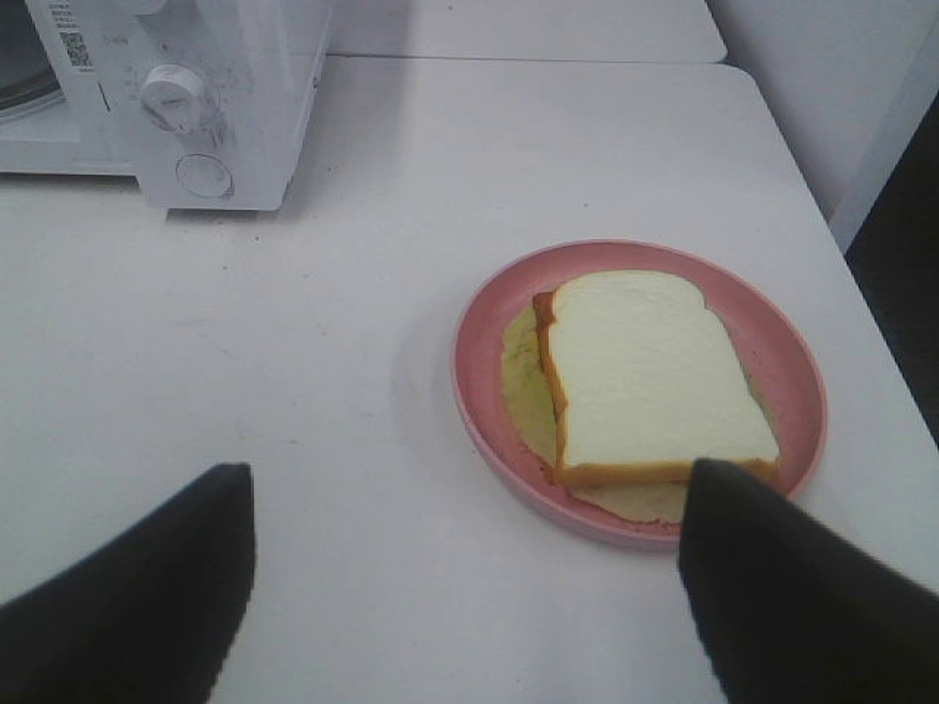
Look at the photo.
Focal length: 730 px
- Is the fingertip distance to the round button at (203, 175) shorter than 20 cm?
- no
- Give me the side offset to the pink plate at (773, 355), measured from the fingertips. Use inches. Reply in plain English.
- Measured sideways from the fingers, the position of the pink plate at (773, 355) is 7.5 in right.
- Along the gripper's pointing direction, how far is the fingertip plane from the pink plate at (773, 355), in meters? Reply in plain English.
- Moving straight along its axis, the tool tip reaches the level of the pink plate at (773, 355) after 0.305 m.
